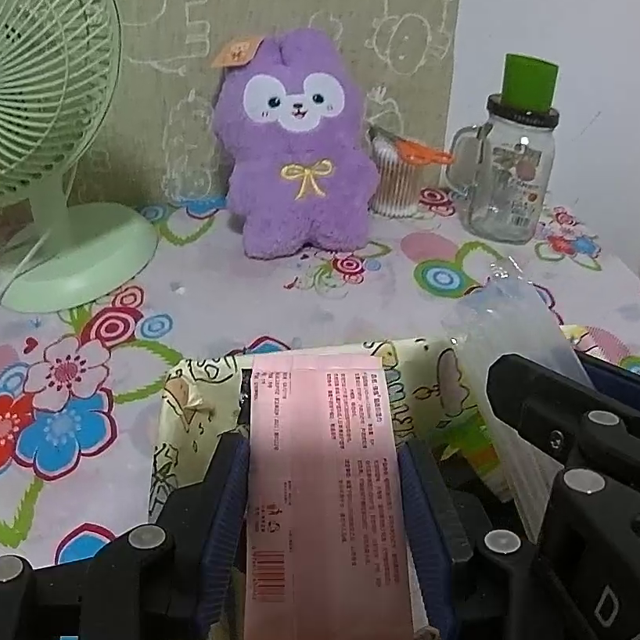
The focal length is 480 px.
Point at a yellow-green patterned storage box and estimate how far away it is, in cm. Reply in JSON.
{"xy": [189, 403], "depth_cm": 18.5}
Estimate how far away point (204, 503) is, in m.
0.089
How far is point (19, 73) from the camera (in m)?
0.223
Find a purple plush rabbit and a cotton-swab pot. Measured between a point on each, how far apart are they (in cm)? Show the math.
Purple plush rabbit: at (295, 152), depth ≈ 39.2 cm
Cotton-swab pot: at (397, 176), depth ≈ 46.6 cm
Offset in the image plane ≈ 9.9 cm
Depth offset = 46.6 - 39.2 = 7.4 cm
Total distance = √(offset in the image plane² + depth offset²) = √(9.9² + 7.4²) = 12.4 cm
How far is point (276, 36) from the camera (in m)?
0.426
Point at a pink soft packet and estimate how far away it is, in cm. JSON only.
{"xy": [330, 528], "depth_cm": 10.9}
